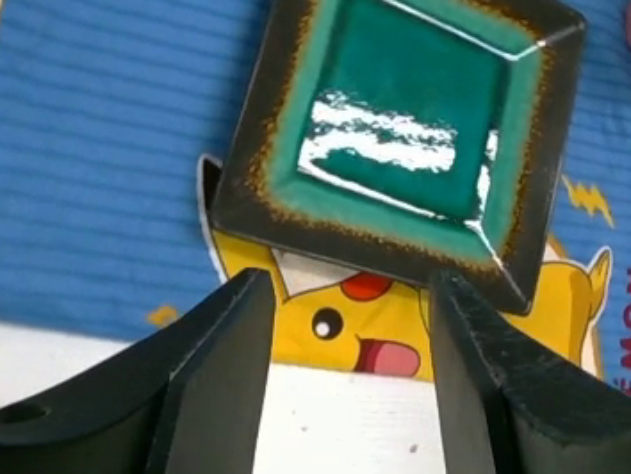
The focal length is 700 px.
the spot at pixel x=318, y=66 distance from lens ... 39.1cm
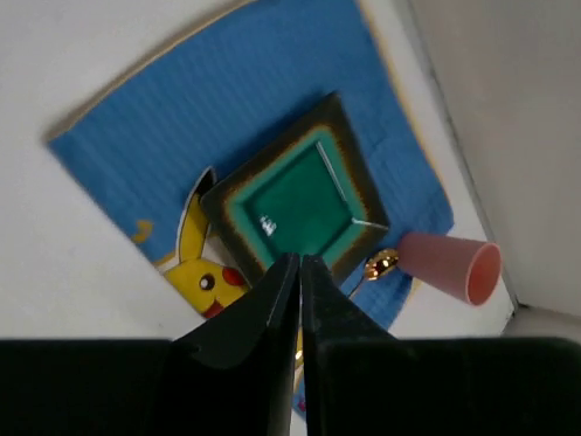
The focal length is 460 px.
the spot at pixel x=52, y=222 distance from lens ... 37.2cm
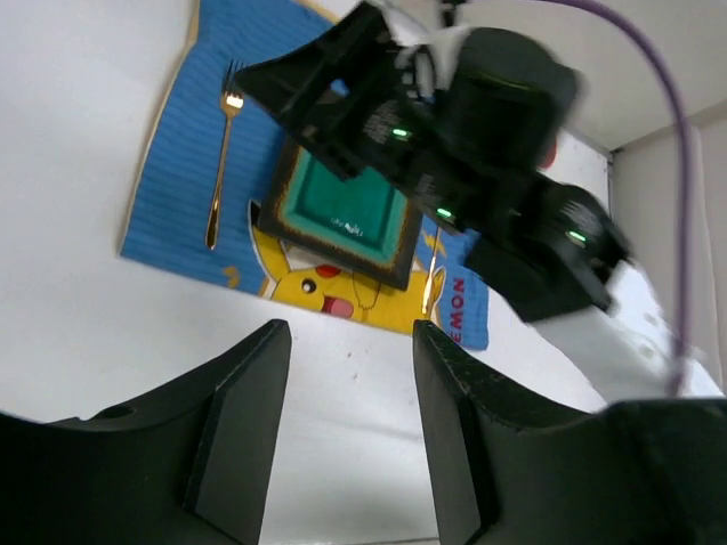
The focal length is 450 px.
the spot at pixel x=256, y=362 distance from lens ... 10.8cm
